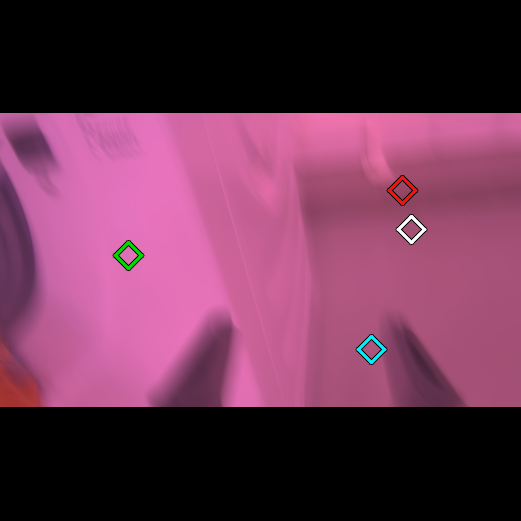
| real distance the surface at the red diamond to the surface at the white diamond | 98mm |
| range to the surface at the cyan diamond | 583mm |
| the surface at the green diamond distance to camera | 233mm |
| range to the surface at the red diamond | 849mm |
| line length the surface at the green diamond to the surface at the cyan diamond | 458mm |
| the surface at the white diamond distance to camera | 817mm |
